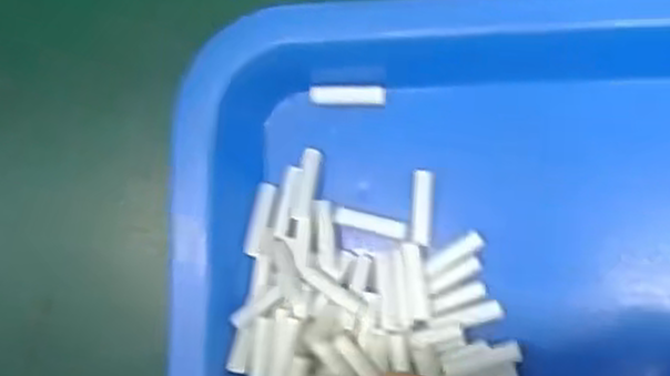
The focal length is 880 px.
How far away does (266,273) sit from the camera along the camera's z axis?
10.51 inches

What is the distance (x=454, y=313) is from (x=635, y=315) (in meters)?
0.054

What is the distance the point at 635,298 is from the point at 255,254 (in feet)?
0.374

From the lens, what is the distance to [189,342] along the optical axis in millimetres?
252

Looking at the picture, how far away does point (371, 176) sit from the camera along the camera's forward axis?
0.269m

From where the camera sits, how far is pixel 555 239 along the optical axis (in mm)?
260

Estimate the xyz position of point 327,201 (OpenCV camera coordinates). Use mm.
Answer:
(-2, 4, 269)

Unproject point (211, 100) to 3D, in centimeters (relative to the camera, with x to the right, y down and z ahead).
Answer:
(-3.6, -2.5, 25.3)

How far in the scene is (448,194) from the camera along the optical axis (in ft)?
0.869

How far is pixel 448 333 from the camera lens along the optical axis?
25.7 cm

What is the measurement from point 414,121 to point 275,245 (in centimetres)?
5.7

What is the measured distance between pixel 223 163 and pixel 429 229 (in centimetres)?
6.5

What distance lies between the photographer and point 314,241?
26.6cm

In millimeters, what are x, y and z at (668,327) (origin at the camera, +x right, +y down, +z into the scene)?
(98, 41, 254)

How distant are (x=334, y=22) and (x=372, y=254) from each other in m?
0.071

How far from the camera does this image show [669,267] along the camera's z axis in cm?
25.5

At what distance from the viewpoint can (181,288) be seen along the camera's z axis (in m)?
0.251

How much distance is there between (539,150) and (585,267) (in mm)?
38
